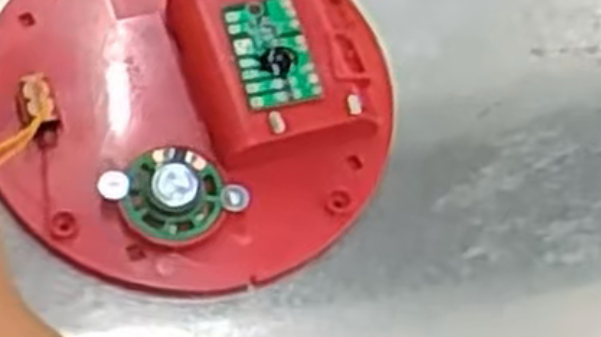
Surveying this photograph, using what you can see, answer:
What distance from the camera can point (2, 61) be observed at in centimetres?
33.2

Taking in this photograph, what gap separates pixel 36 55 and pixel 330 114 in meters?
0.09

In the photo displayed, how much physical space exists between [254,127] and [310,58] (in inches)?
1.08

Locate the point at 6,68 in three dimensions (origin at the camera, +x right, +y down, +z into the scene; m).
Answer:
(-0.089, -0.030, 0.330)

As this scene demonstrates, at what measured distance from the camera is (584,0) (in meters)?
0.37

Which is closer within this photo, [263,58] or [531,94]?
[263,58]

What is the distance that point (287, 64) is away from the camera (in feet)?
1.05

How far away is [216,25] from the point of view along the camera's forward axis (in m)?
0.33

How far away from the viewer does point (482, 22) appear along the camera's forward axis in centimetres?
36.5

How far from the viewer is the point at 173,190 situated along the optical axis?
1.008 feet

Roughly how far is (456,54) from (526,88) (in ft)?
0.08

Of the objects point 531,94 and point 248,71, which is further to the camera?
point 531,94

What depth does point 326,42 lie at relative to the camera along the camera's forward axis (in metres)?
0.33

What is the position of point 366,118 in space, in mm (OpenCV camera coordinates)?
(19, -15, 325)

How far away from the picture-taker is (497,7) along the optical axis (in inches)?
14.49

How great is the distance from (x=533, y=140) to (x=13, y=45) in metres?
0.16

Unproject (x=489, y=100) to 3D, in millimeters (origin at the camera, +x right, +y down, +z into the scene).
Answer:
(58, -21, 352)

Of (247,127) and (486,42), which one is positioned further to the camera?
(486,42)

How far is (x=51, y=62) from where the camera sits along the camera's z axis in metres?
0.33

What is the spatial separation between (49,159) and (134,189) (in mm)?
28
